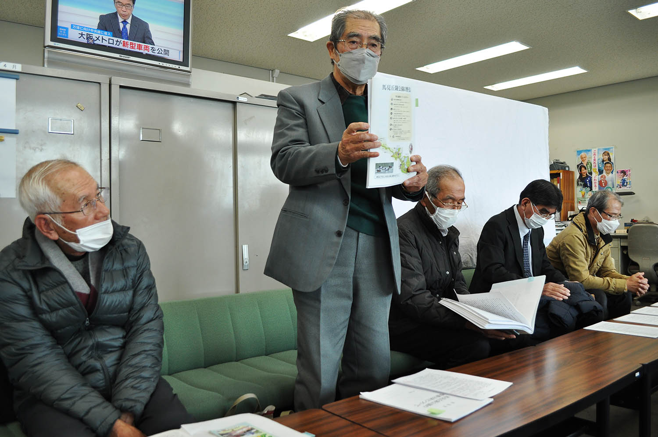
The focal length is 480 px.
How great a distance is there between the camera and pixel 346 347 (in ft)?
5.39

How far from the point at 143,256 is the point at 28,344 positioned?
0.42 m

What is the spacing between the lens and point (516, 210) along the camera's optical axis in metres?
2.97

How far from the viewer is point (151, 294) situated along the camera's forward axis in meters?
1.63

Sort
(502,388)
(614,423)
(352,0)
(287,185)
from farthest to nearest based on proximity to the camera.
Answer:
(352,0) → (287,185) → (614,423) → (502,388)

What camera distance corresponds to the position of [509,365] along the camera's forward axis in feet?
5.19

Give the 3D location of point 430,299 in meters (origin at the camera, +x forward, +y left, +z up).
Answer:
(2.16, -0.46, -0.37)

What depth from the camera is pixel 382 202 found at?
1.57 m

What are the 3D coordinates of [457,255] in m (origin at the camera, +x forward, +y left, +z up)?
(2.60, -0.70, -0.20)

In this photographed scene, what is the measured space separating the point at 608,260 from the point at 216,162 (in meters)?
2.95

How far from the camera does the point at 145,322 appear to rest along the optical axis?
1.56 m

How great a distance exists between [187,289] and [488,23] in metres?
4.82

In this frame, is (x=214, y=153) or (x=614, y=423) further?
(x=214, y=153)

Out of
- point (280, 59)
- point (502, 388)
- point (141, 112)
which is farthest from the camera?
point (280, 59)

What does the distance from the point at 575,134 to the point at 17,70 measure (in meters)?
9.03

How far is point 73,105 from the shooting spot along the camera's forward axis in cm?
276

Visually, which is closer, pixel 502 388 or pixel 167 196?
pixel 502 388

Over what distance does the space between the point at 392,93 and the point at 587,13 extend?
532 centimetres

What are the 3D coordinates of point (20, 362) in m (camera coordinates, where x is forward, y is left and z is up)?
(1.34, 0.87, -0.41)

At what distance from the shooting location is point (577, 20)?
5.68 meters

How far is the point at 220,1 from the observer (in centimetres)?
511

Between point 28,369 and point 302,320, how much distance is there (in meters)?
0.79

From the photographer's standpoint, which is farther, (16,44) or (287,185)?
(16,44)
